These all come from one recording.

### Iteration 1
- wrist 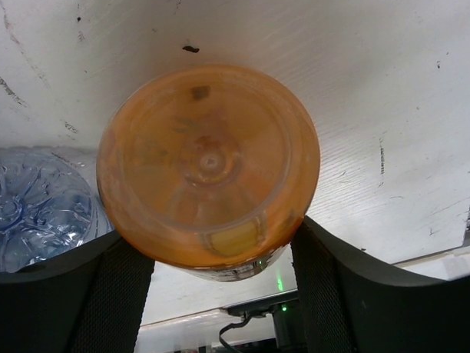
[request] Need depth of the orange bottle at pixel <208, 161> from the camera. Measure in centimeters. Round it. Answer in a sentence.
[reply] Measured from the camera, the orange bottle at pixel <208, 161> is 10 centimeters away.
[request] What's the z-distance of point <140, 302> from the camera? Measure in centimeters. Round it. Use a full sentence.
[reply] The distance from the camera to point <140, 302> comes out to 12 centimeters.
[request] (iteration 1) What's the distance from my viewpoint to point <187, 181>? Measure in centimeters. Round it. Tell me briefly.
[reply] The range from the camera to point <187, 181> is 10 centimeters.

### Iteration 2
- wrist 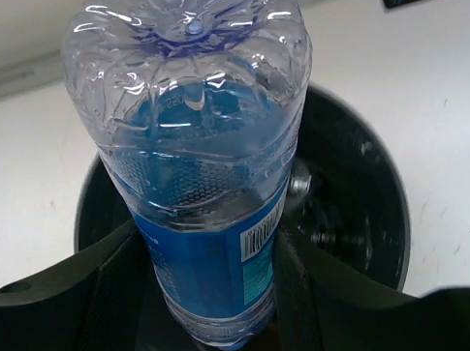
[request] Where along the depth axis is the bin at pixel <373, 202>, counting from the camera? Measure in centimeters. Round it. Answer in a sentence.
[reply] Measured from the camera, the bin at pixel <373, 202> is 22 centimeters away.
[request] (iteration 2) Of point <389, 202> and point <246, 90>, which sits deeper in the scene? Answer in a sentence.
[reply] Of point <389, 202> and point <246, 90>, the more remote from the camera is point <389, 202>.
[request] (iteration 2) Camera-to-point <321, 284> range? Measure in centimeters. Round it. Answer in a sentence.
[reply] By my estimate, point <321, 284> is 8 centimeters from the camera.
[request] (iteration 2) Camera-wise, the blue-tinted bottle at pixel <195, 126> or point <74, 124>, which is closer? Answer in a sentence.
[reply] Between the blue-tinted bottle at pixel <195, 126> and point <74, 124>, the one closer to the camera is the blue-tinted bottle at pixel <195, 126>.
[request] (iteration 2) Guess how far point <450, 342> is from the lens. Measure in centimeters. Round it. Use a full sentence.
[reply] The distance from the camera to point <450, 342> comes out to 3 centimeters.
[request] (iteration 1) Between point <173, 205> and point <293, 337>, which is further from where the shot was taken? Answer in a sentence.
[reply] Of point <293, 337> and point <173, 205>, the more distant from the viewpoint is point <293, 337>.
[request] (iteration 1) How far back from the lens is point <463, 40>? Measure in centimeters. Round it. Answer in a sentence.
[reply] Seen from the camera, point <463, 40> lies at a depth of 11 centimeters.
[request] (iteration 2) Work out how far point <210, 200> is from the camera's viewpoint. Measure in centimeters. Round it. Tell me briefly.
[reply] From the lens, point <210, 200> is about 10 centimeters away.
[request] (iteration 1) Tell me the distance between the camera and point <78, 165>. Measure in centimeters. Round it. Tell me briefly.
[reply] In camera coordinates, point <78, 165> has a depth of 15 centimeters.
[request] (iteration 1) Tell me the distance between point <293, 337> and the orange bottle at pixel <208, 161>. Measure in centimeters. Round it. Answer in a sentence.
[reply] From point <293, 337> to the orange bottle at pixel <208, 161> it is 41 centimeters.
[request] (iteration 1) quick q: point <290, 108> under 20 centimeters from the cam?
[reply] Yes.
